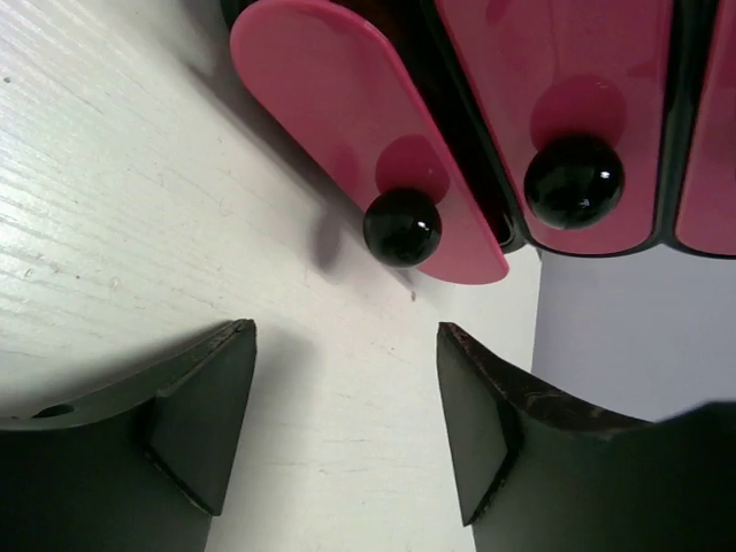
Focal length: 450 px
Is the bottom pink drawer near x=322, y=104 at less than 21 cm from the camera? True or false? true
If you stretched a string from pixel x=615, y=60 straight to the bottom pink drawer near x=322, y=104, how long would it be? 8 cm
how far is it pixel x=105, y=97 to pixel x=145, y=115 1 cm
